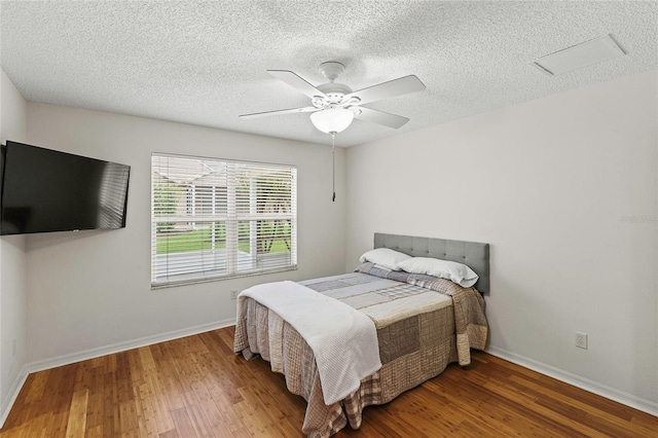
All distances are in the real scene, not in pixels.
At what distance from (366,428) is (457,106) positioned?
9.19 feet

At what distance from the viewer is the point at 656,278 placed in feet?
7.14

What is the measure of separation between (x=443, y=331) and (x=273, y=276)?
2.36 m

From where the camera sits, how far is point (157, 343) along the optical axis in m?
3.33

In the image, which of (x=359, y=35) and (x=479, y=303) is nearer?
(x=359, y=35)

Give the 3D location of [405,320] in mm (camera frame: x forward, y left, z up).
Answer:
(2461, -614, -811)

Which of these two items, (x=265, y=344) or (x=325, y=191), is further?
(x=325, y=191)

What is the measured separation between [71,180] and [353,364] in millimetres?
2710

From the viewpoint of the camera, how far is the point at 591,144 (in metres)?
2.46

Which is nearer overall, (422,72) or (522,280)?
(422,72)

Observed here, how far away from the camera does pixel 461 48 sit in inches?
75.0

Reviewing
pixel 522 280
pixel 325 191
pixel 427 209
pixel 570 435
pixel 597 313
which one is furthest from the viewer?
pixel 325 191

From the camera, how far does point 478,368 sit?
2799mm

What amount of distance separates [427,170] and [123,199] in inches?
132

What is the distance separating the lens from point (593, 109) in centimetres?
245

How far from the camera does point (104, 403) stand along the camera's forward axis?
2293mm

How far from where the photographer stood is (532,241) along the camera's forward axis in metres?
2.81

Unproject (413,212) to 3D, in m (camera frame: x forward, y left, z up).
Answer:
(3.88, -1.07, 0.08)

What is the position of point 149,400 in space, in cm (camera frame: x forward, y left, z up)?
(233, 136, -138)

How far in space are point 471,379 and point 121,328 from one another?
3414 mm

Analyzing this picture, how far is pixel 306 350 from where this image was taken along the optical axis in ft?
6.98

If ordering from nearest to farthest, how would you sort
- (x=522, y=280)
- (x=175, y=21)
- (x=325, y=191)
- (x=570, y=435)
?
(x=175, y=21)
(x=570, y=435)
(x=522, y=280)
(x=325, y=191)

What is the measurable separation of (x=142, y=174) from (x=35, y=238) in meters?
1.05
